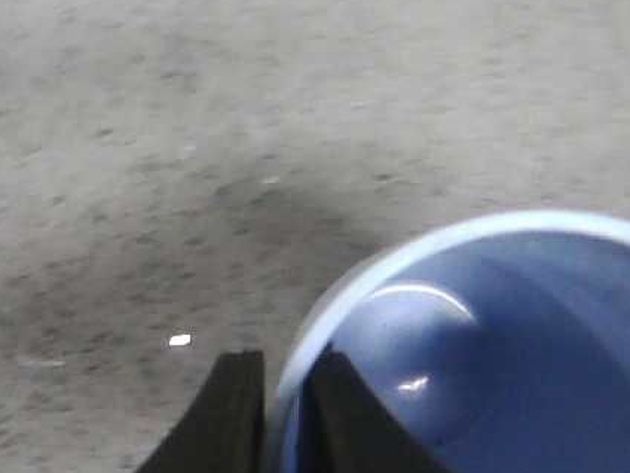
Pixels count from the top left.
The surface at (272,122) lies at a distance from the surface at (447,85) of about 6.5 centimetres.
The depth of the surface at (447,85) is 25.8 centimetres.
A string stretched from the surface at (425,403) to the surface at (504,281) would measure 4.1 centimetres.
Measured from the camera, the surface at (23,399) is 20.6 centimetres away.
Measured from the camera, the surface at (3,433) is 20.4 centimetres away.
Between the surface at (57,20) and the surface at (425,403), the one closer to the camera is the surface at (425,403).
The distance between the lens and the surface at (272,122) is 23.9 centimetres.
